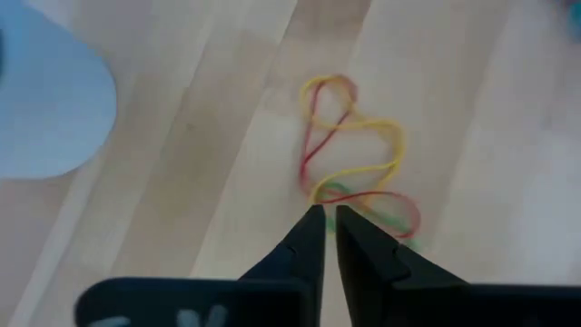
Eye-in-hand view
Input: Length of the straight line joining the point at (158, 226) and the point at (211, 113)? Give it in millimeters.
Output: About 82 millimeters.
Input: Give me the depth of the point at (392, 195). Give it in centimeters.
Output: About 19.5 centimeters.
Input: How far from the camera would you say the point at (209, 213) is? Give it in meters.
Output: About 0.192 meters.
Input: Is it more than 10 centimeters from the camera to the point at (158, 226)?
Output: Yep.
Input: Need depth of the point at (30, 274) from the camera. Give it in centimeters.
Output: About 18.6 centimeters.
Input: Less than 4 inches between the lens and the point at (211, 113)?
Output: Nope.
